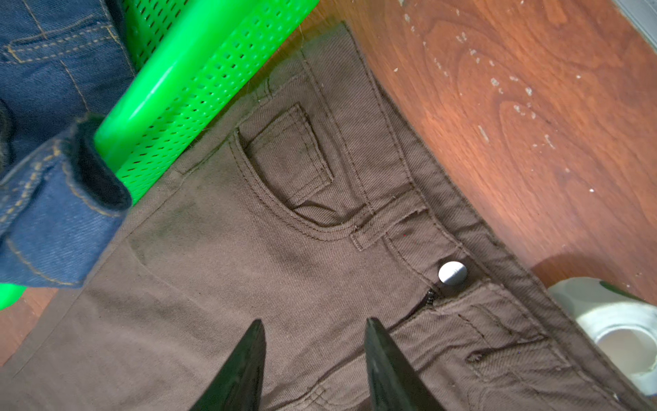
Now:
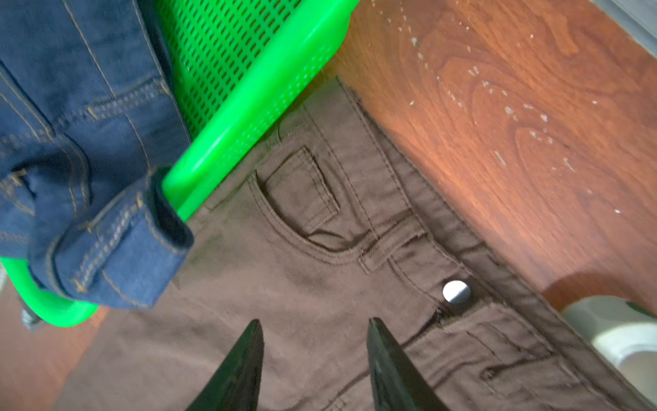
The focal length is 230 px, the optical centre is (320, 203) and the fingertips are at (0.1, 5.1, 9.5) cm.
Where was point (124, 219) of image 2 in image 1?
[35, 172]
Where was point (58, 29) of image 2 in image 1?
out of view
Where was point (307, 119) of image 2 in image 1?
[305, 69]
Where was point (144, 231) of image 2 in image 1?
[61, 187]
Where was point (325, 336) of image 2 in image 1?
[308, 319]
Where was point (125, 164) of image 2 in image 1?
[61, 122]
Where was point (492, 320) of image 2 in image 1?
[486, 302]
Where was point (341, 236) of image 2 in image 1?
[332, 209]
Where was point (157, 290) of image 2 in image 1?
[84, 263]
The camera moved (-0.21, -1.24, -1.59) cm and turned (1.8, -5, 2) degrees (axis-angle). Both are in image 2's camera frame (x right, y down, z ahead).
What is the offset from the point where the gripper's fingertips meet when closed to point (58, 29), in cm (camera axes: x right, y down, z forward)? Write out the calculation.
Match in image 1: out of view, so can't triangulate
Depth by eye ≈ 15.2 cm
Right of the camera ≈ -17.4 cm
Down from the camera ≈ -10.8 cm
From the fingertips = (right, down, depth) - fingertips = (-17.4, -10.8, 15.2) - (0.1, 5.1, 9.5) = (-17.5, -15.9, 5.7) cm
Is that point where the fingertips would close? no
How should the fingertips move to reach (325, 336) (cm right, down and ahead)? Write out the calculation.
Match in image 1: (308, 319)
Lens distortion: small
Without the rotation = (308, 319) rotated by (-1.8, 5, -2) degrees = (332, 328)
Parallax in y = 328 - 336 = -8 px, too small to triangulate
Depth by eye ≈ 21.0 cm
Right of the camera ≈ 0.4 cm
Down from the camera ≈ 11.3 cm
From the fingertips = (right, down, depth) - fingertips = (0.4, 11.3, 21.0) - (0.1, 5.1, 9.5) = (0.3, 6.2, 11.5) cm
Is that point where the fingertips would close? no
